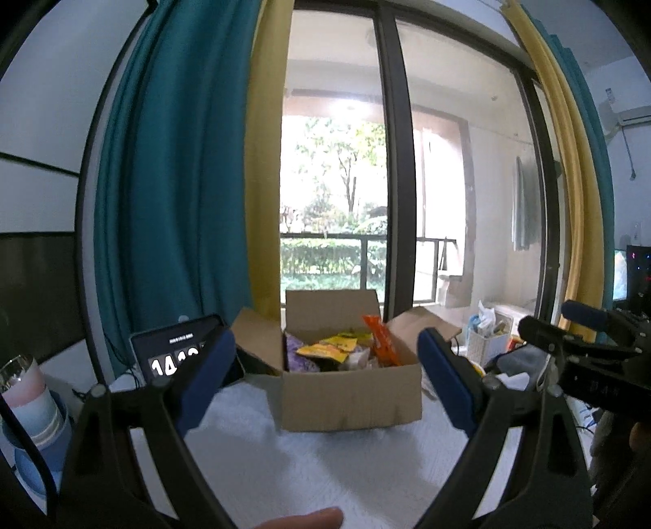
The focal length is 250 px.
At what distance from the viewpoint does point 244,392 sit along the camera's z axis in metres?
0.512

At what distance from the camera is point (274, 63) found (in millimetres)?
454

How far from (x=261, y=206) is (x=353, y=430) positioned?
0.513 metres

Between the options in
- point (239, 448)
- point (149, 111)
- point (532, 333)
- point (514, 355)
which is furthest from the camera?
point (514, 355)

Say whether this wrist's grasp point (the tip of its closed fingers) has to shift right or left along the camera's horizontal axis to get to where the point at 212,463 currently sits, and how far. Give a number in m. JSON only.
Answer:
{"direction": "left", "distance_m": 0.182}

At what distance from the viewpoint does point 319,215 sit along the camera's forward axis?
0.817 m

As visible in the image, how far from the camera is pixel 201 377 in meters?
0.079

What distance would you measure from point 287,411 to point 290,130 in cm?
79.0

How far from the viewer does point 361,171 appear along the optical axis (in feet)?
2.584

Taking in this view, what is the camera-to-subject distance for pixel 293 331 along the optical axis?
633mm

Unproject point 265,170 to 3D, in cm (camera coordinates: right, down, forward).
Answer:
(-12.9, -20.7, 51.8)

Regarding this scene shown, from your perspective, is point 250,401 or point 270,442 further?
point 250,401

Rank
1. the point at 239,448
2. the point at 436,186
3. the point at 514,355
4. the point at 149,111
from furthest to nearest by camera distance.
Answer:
the point at 436,186, the point at 514,355, the point at 149,111, the point at 239,448

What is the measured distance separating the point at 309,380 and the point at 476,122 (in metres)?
1.840

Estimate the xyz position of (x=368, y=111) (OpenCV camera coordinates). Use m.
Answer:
(0.159, -0.531, 0.746)

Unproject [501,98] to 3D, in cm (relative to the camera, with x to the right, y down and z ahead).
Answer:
(141.4, -131.2, 126.7)

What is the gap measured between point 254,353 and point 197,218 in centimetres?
32.4

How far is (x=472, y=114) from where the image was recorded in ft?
4.163

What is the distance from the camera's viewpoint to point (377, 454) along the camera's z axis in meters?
0.335

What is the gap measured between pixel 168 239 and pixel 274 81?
0.444 m

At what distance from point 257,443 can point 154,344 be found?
0.973ft

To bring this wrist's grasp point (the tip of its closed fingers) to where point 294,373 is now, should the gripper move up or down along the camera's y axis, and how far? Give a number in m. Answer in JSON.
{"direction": "down", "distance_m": 0.154}

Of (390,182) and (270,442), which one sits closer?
(270,442)

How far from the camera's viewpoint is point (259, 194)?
1.736ft

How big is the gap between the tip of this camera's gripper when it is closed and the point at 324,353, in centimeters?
38.7

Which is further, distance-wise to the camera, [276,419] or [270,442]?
[276,419]

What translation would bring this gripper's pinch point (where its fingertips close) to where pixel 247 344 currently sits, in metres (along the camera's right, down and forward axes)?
(-0.138, 0.113, 0.294)
